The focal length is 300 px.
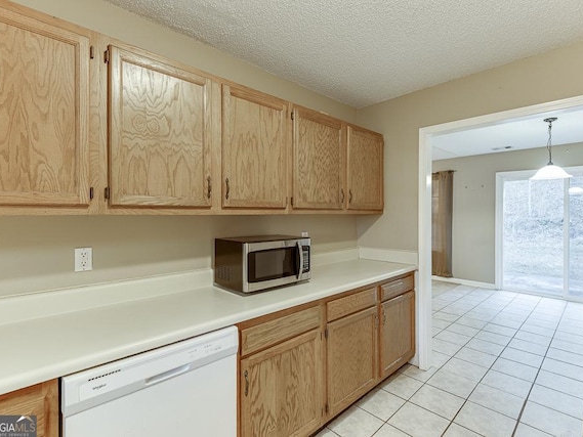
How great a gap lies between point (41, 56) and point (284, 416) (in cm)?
204

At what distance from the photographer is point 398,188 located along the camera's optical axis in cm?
289

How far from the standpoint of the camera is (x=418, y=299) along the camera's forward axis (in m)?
2.74

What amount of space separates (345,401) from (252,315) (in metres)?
1.08

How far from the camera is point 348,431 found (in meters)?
1.94

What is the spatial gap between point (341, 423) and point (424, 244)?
5.22ft

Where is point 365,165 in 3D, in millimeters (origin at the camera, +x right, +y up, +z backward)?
(687, 493, -2775)

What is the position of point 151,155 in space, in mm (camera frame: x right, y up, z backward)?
(-697, 317, -1524)

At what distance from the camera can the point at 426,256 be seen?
8.88 feet

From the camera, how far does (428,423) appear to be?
6.52 feet

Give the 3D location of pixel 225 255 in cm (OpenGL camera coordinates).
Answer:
(-42, -24, -195)

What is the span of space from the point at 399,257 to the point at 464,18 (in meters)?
1.91

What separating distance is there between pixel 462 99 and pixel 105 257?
9.28 feet

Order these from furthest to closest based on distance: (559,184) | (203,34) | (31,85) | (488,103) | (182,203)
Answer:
(559,184) > (488,103) > (203,34) > (182,203) > (31,85)

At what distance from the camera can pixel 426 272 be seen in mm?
2714

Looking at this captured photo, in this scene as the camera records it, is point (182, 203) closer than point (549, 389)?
Yes

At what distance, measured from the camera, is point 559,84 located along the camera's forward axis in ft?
6.54

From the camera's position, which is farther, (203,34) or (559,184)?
(559,184)

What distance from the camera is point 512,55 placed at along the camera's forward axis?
2.10 metres

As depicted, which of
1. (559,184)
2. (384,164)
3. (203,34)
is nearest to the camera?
(203,34)

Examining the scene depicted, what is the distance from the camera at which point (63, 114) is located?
50.7 inches

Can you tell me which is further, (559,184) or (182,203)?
(559,184)

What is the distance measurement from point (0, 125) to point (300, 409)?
1957 mm
